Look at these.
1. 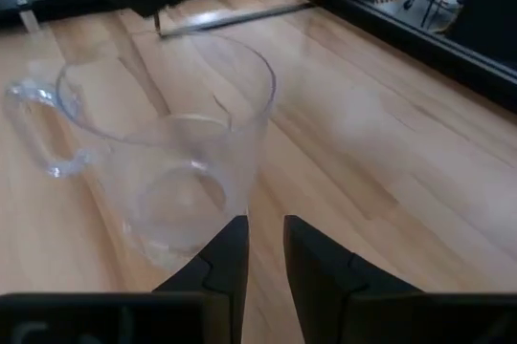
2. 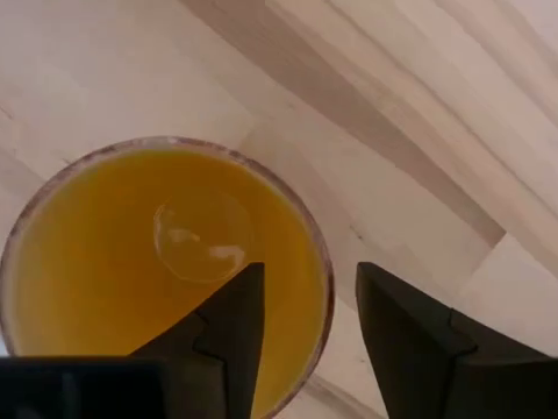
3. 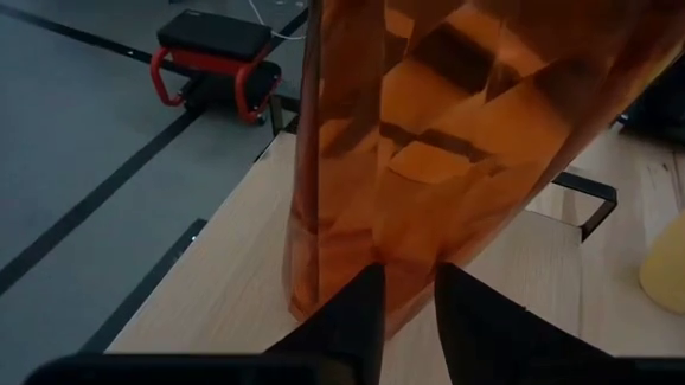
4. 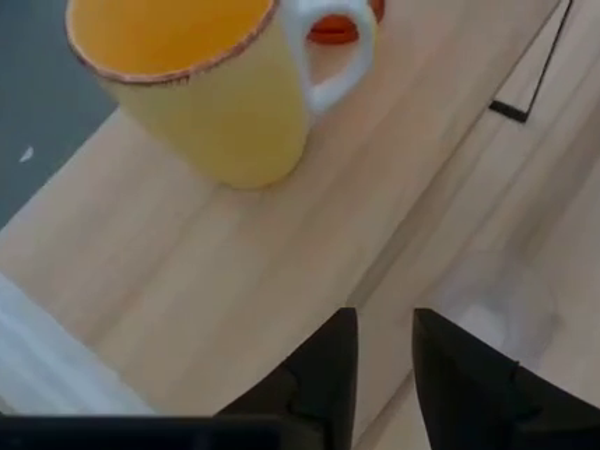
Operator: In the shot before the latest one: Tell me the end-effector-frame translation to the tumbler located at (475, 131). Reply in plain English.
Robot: Expressed in the hand's own frame, the displacement to the tumbler located at (475, 131) is 1.1 centimetres to the right, 4.4 centimetres up and 0.9 centimetres back.
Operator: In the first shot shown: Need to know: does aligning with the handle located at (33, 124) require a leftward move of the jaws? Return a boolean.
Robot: true
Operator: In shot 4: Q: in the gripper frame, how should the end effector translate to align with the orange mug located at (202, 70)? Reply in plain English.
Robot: Getting the TCP in line with the orange mug located at (202, 70) takes 6.0 centimetres to the left and 6.2 centimetres up.
